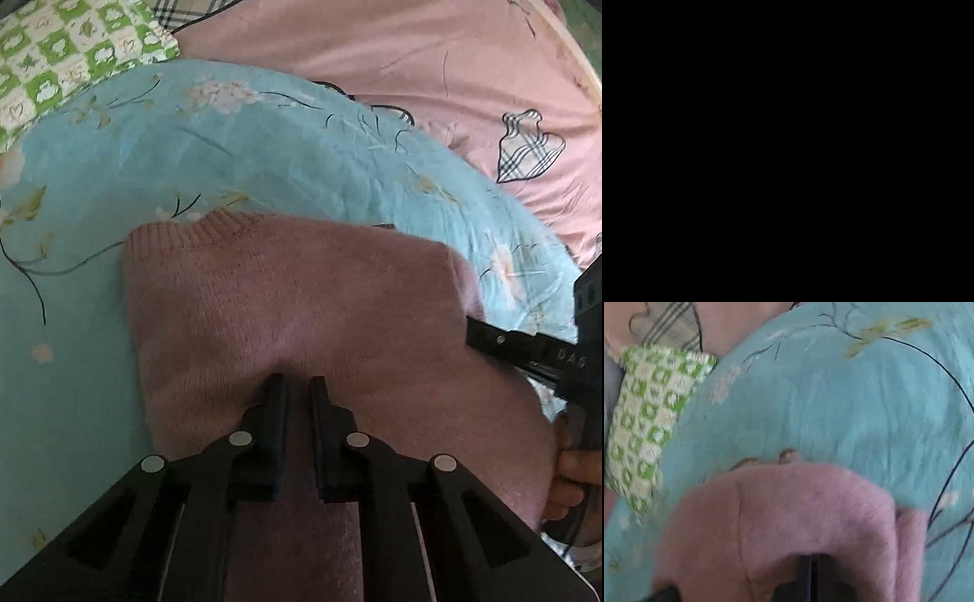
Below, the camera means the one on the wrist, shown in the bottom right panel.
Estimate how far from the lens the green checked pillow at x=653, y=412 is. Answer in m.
0.441 m, roughly.
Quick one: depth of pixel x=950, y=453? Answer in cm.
Roughly 10.8 cm.
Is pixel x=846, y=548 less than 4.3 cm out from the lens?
no
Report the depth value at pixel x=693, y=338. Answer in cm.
I'd say 41.3 cm.
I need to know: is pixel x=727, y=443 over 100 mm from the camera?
yes
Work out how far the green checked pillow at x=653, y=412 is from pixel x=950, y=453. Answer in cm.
Close to 48.6 cm.
